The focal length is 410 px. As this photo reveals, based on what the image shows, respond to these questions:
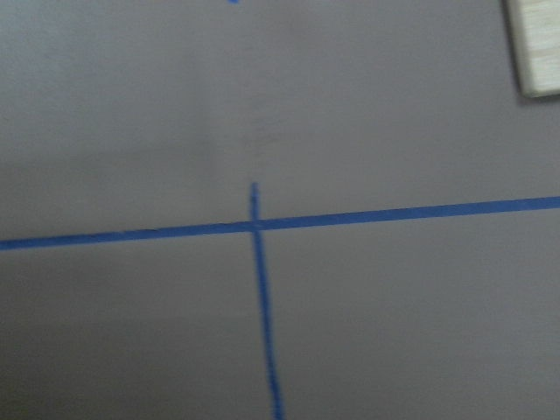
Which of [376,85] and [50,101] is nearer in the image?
[376,85]

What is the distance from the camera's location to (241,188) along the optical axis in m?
0.378

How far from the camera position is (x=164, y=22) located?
383 millimetres

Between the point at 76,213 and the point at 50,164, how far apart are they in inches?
2.19

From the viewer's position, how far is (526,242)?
13.67 inches

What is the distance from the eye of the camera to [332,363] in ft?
1.217

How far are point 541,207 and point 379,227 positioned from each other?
13.6 centimetres

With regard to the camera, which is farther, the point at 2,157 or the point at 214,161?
the point at 2,157

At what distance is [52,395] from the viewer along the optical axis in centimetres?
40.6

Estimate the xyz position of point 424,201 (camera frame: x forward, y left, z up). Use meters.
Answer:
(0.357, -0.127, 0.009)

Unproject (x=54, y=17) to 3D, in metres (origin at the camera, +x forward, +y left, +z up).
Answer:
(0.397, 0.221, 0.192)

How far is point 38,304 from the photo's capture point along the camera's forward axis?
40.7 cm

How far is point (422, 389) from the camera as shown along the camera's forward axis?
36.1cm

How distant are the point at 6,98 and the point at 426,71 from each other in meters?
0.405

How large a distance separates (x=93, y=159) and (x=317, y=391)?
30.6 centimetres

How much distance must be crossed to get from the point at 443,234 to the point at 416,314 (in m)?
0.075

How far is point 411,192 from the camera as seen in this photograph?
0.359 m

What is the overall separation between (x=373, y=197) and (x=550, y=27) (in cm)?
20.0

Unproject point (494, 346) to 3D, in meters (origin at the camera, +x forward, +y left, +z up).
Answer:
(0.352, -0.186, -0.117)

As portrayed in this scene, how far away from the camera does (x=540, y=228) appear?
0.346 m

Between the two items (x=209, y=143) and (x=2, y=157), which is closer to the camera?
(x=209, y=143)
